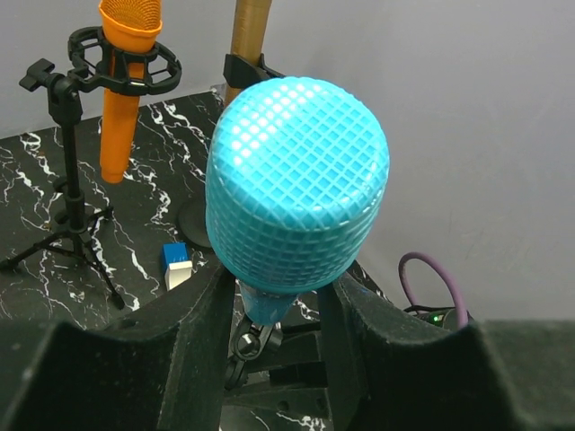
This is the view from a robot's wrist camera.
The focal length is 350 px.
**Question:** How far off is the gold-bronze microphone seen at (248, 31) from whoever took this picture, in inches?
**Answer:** 14.4 inches

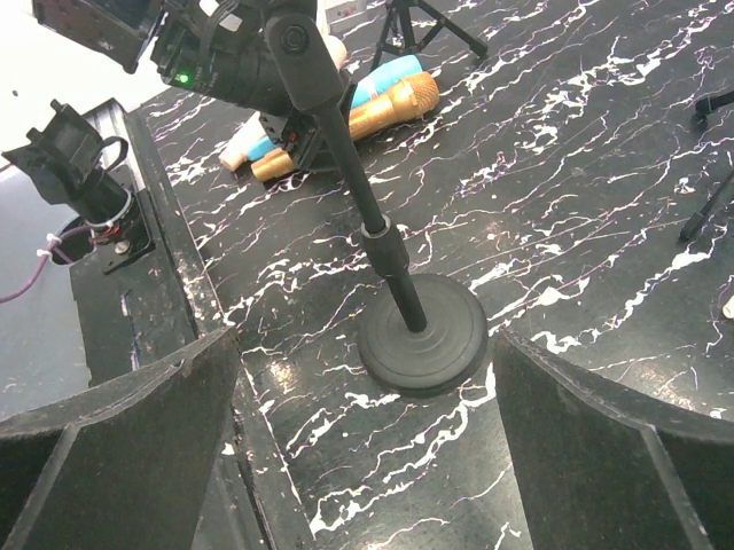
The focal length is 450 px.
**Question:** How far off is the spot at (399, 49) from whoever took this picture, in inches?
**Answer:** 23.9 inches

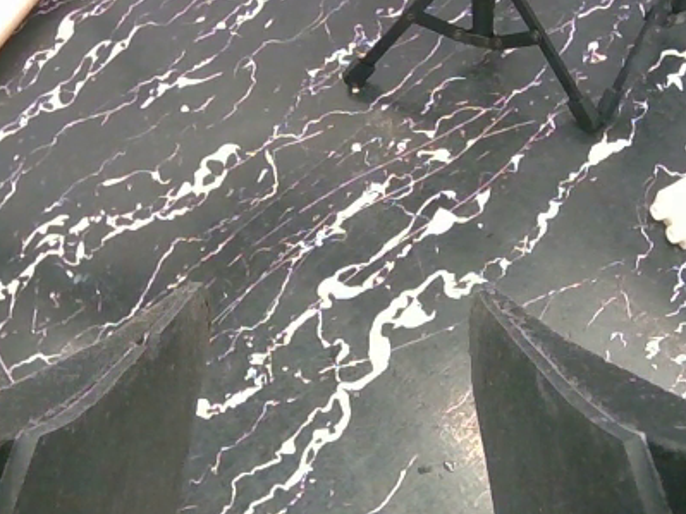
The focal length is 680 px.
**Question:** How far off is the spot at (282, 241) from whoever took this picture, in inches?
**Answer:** 16.5 inches

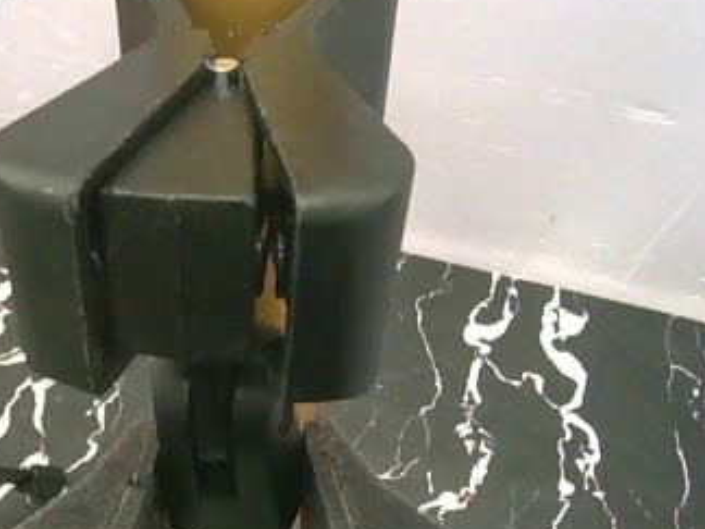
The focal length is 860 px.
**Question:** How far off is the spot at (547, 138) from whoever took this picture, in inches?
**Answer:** 16.7 inches

